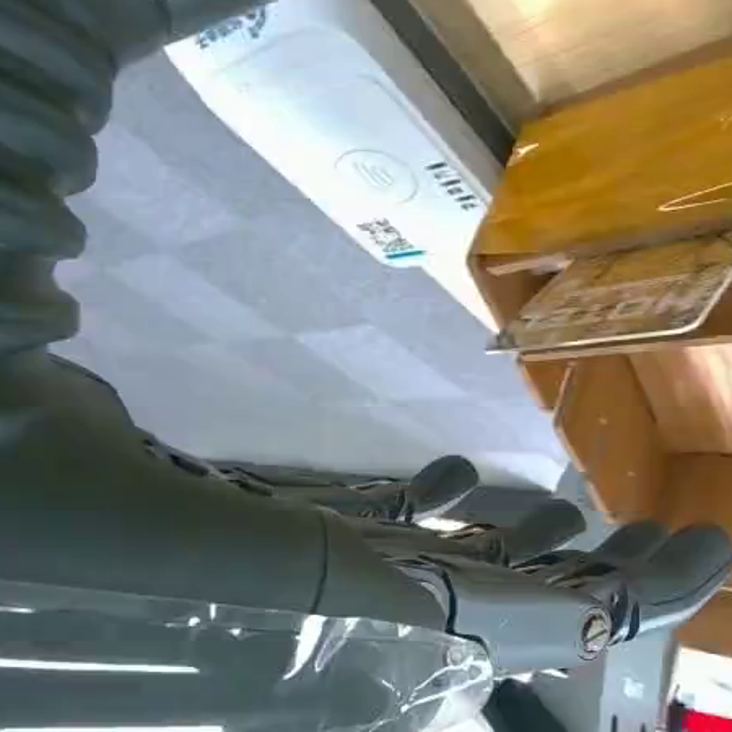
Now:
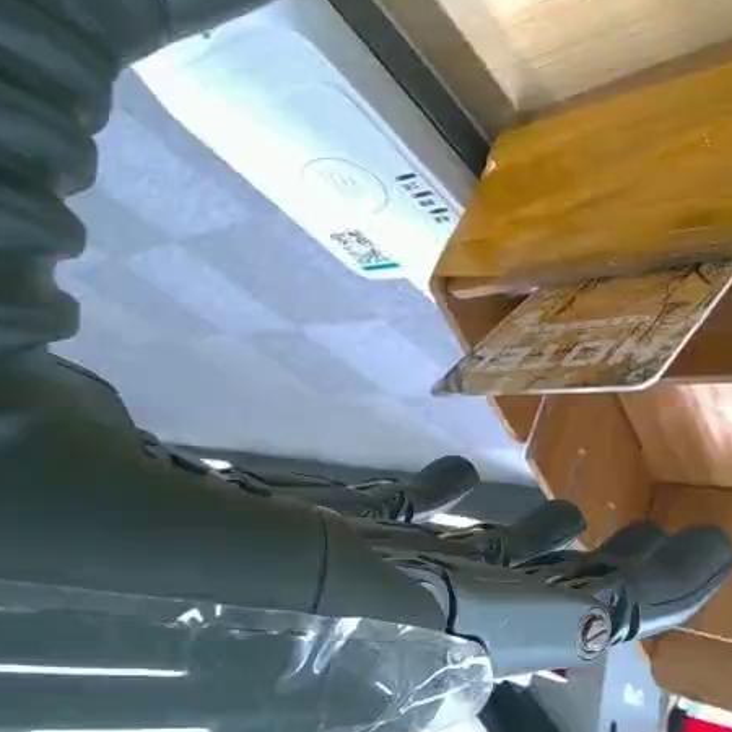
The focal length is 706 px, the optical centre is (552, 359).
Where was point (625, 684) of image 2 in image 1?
[625, 677]
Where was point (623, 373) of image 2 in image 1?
[668, 320]
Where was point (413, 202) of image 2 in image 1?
[442, 191]
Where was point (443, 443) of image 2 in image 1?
[438, 447]
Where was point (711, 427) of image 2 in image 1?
[723, 397]
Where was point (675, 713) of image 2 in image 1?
[674, 706]
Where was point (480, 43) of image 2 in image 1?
[505, 41]
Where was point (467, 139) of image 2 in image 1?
[493, 130]
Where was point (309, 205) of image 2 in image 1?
[340, 196]
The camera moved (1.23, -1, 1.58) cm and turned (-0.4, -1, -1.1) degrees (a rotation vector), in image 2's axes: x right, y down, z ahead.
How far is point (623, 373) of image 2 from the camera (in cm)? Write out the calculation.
In image 1: (668, 320)
Lens distortion: small
With the camera's turn undone = (668, 320) rotated by (0.4, 1, 1.1) degrees = (682, 317)
Shift in x = 682 - 623 = 59 px
Pixels from centre = 682 - 552 = 130 px
Depth = (focal length * move right - pixels from centre * move ahead) / shift = (706 * 1.23 - 130 * 1.58) / 59 = (868.38 - 205.4) / 59 = 662.98 / 59 = 11.2 cm
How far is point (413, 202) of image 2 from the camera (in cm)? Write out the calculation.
In image 1: (442, 191)
Lens distortion: small
With the camera's turn undone = (442, 191) rotated by (0.4, 1, 1.1) degrees = (458, 184)
Shift in x = 458 - 413 = 45 px
Pixels from centre = 458 - 552 = -94 px
Depth = (focal length * move right - pixels from centre * move ahead) / shift = (706 * 1.23 - (-94) * 1.58) / 45 = (868.38 - (-148.52)) / 45 = 1016.9 / 45 = 22.6 cm
